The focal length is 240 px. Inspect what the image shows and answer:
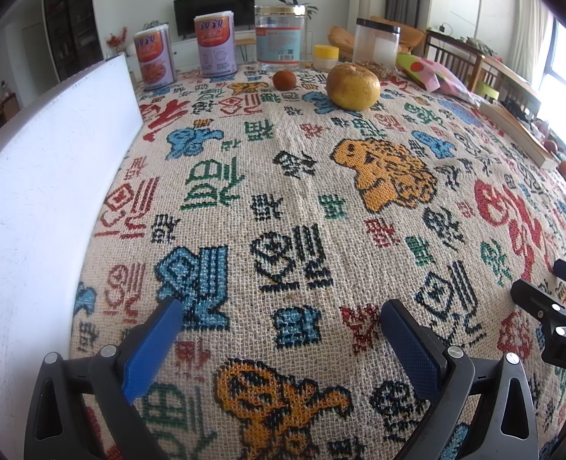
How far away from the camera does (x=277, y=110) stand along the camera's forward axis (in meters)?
0.241

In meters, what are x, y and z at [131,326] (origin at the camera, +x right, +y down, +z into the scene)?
(-0.082, 0.052, 0.103)

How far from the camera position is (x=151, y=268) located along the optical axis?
0.411ft

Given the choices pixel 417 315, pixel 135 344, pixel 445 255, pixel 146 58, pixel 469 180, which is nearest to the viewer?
pixel 135 344

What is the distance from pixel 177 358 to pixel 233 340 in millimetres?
31

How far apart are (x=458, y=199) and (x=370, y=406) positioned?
17.6 cm

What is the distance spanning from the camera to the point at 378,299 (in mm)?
115

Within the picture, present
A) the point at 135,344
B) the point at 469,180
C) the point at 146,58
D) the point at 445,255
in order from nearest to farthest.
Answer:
the point at 135,344
the point at 445,255
the point at 469,180
the point at 146,58

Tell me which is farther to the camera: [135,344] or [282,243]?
[282,243]

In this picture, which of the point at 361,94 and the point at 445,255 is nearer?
the point at 445,255

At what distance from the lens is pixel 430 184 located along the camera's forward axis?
0.169 metres

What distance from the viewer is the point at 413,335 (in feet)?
0.243

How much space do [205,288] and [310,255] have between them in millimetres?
60

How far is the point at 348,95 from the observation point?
0.742 feet

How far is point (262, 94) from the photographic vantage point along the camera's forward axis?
270mm

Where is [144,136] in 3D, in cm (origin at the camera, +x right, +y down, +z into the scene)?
(-15.5, -10.6, 22.1)

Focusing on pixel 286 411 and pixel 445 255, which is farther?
pixel 445 255

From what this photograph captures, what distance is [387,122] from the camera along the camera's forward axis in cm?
23.8

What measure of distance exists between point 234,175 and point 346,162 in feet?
0.292

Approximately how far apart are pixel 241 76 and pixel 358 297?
379mm

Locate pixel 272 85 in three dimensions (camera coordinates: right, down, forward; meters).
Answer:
(-0.014, -0.211, 0.301)

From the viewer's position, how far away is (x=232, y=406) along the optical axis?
84 millimetres

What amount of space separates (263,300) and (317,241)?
0.046m
